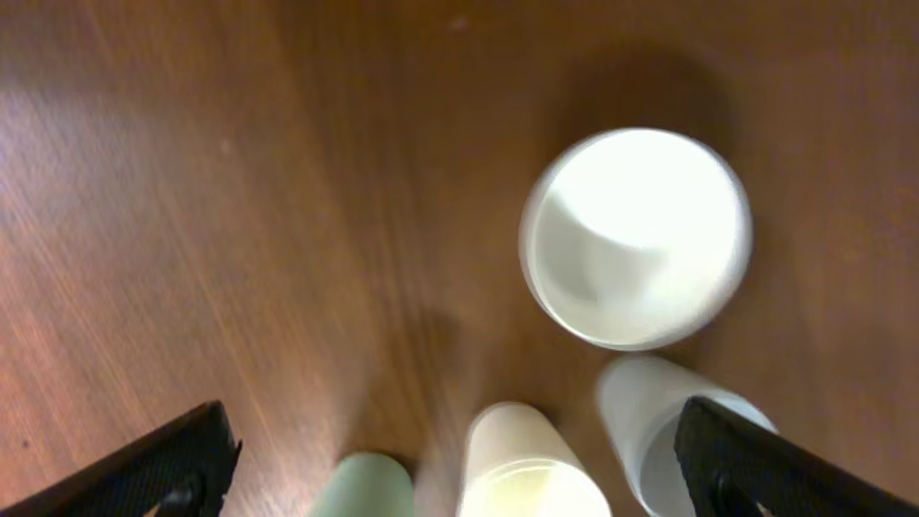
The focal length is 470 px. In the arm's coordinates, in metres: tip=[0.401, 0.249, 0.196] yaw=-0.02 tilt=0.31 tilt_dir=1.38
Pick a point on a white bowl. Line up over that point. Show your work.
White bowl: at (636, 229)
Where the gripper would land: (442, 262)
Error right in the picture ≈ 0.126 m
Error up in the picture ≈ 0.024 m
Picture right, in the arm's axes = (cos(yaw), sin(yaw)) = (cos(-0.02), sin(-0.02)) = (1.000, -0.020)
Picture up, in the arm's axes = (-sin(yaw), cos(yaw)) = (0.020, 1.000)
Move = error right * picture right + error up * picture up = 0.126 * (1.000, -0.020) + 0.024 * (0.020, 1.000) = (0.126, 0.021) m
Goal = tip + move = (0.401, 0.249) + (0.126, 0.021) = (0.527, 0.270) m
Distance to move = sqrt(0.126^2 + 0.021^2) = 0.128 m
Lined up before moving (within 0.02 m)? 0.128 >= 0.02, so no
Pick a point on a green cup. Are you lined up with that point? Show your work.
Green cup: at (368, 490)
Where the gripper would land: (442, 262)
Error right in the picture ≈ -0.043 m
Error up in the picture ≈ -0.128 m
Picture right, in the arm's axes = (cos(yaw), sin(yaw)) = (cos(-0.02), sin(-0.02)) = (1.000, -0.020)
Picture up, in the arm's axes = (-sin(yaw), cos(yaw)) = (0.020, 1.000)
Move = error right * picture right + error up * picture up = -0.043 * (1.000, -0.020) + (-0.128) * (0.020, 1.000) = (-0.046, -0.127) m
Goal = tip + move = (0.401, 0.249) + (-0.046, -0.127) = (0.355, 0.122) m
Distance to move = sqrt((-0.046)^2 + (-0.127)^2) = 0.135 m
Lined up (within 0.02 m)? 0.135 >= 0.02, so no
